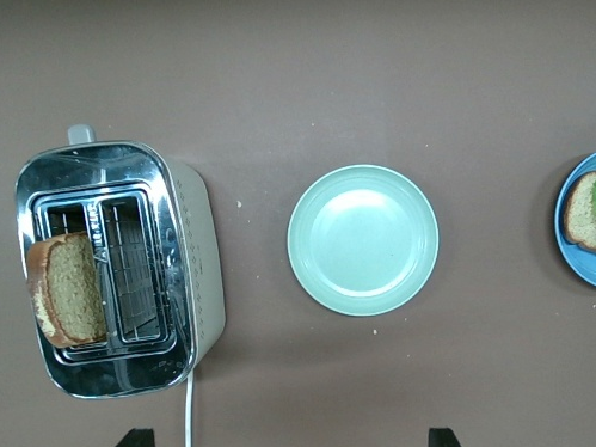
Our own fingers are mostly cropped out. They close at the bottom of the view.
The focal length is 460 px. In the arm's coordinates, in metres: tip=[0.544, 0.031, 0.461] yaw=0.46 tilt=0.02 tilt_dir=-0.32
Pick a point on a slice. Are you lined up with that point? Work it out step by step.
Slice: at (62, 282)
Going straight down, the gripper lands at: (310, 275)
Error right in the picture: about -0.222 m
Error up in the picture: about 0.023 m
Picture right, in the arm's axes = (cos(yaw), sin(yaw)) = (cos(0.46), sin(0.46)) = (0.896, 0.444)
Picture up, in the arm's axes = (-sin(yaw), cos(yaw)) = (-0.444, 0.896)
Move = error right * picture right + error up * picture up = -0.222 * (0.896, 0.444) + 0.023 * (-0.444, 0.896) = (-0.209, -0.078) m
Target = tip + move = (0.544, 0.031) + (-0.209, -0.078) = (0.335, -0.047) m
Distance to move = sqrt((-0.209)^2 + (-0.078)^2) = 0.223 m
Lined up (within 0.02 m)? 0.223 >= 0.02, so no
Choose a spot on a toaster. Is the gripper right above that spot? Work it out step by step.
Toaster: at (140, 203)
Going straight down, the gripper lands at: (310, 275)
Error right in the picture: about -0.157 m
Error up in the picture: about 0.093 m
Picture right, in the arm's axes = (cos(yaw), sin(yaw)) = (cos(0.46), sin(0.46)) = (0.896, 0.444)
Picture up, in the arm's axes = (-sin(yaw), cos(yaw)) = (-0.444, 0.896)
Move = error right * picture right + error up * picture up = -0.157 * (0.896, 0.444) + 0.093 * (-0.444, 0.896) = (-0.182, 0.014) m
Target = tip + move = (0.544, 0.031) + (-0.182, 0.014) = (0.362, 0.045) m
Distance to move = sqrt((-0.182)^2 + 0.014^2) = 0.183 m
Lined up (within 0.02 m)? 0.183 >= 0.02, so no
